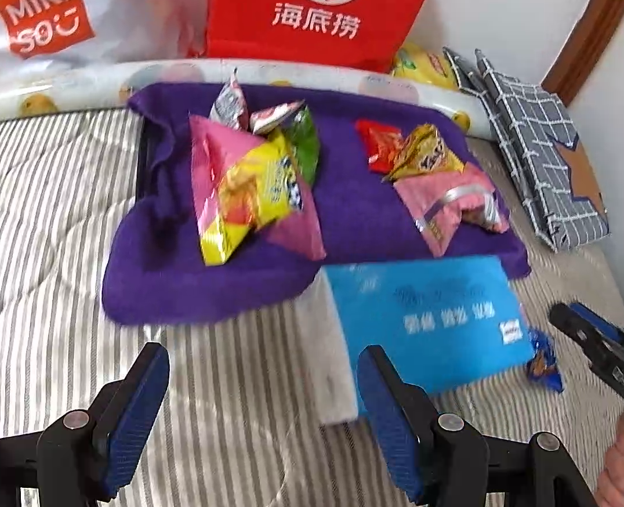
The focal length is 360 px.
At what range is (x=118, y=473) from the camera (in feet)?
0.198

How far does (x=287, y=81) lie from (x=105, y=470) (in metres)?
0.348

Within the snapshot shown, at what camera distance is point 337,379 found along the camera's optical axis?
0.610ft

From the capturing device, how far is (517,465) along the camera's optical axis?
0.065m

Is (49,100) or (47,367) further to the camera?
(49,100)

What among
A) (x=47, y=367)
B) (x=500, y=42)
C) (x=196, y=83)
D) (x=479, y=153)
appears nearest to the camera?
(x=47, y=367)

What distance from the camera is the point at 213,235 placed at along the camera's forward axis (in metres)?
0.231

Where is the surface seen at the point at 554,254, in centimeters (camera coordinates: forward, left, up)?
(38.3, -31.4, -0.1)

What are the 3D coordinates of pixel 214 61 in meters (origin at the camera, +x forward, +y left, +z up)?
(0.301, 0.089, 0.188)

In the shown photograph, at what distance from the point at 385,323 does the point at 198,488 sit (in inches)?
5.63

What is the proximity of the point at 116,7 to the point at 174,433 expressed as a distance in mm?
344

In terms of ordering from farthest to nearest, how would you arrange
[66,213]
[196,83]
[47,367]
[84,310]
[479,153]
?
[479,153] → [196,83] → [66,213] → [84,310] → [47,367]

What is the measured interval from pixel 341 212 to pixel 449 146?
0.180m

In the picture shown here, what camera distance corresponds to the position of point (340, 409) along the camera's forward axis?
0.600 feet

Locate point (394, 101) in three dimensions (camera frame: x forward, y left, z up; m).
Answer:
(0.371, -0.097, 0.170)

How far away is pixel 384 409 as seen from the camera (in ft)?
0.298

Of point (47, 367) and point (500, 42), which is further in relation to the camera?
point (500, 42)

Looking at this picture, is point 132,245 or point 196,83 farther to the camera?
point 196,83

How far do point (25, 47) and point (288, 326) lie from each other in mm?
354

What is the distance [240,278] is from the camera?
8.02 inches

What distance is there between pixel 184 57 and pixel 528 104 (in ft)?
1.732

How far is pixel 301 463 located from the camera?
0.624 feet

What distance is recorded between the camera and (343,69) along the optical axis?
354 millimetres
